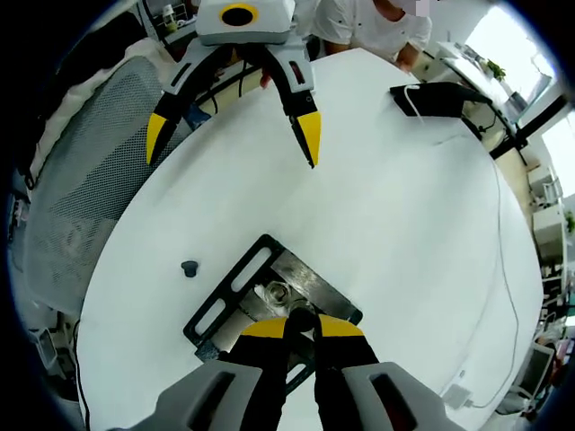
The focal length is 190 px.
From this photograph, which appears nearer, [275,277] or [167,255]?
[275,277]

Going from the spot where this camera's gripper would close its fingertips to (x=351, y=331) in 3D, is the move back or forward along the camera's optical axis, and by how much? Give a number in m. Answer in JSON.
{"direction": "back", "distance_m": 0.041}

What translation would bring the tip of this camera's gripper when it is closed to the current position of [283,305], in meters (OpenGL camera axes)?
(-0.015, 0.002, -0.011)

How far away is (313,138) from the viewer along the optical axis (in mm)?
147

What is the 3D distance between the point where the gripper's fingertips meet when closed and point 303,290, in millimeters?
22

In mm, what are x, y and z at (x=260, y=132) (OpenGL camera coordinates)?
(-48, 124, -223)

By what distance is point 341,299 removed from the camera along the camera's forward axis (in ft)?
0.480

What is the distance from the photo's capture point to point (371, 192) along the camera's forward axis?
21.5 cm

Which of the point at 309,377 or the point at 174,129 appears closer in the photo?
the point at 174,129

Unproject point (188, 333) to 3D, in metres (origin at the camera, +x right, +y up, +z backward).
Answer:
(-0.119, -0.115, -0.159)

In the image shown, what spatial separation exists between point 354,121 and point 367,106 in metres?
0.055

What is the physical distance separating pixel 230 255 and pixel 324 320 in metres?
0.124

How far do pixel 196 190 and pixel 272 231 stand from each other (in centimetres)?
10.5

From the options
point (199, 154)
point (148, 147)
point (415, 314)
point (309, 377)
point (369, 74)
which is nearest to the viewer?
point (148, 147)

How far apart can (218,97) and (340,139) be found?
1349 millimetres

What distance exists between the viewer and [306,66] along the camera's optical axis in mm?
122

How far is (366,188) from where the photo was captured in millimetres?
216

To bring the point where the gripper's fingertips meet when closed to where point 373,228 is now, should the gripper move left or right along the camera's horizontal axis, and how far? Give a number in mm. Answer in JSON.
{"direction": "right", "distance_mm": 81}

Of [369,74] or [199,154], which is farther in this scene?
[369,74]

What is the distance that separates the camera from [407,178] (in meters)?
0.225

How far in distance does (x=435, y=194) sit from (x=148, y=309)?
416mm

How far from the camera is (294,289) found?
142mm

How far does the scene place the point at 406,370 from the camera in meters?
0.168

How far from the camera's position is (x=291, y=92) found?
12.9cm

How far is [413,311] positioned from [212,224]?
0.847 ft

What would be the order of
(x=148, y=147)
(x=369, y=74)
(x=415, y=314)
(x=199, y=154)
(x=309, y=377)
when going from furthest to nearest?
(x=369, y=74) > (x=199, y=154) > (x=415, y=314) > (x=309, y=377) > (x=148, y=147)

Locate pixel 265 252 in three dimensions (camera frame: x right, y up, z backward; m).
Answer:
(-0.033, -0.025, -0.190)
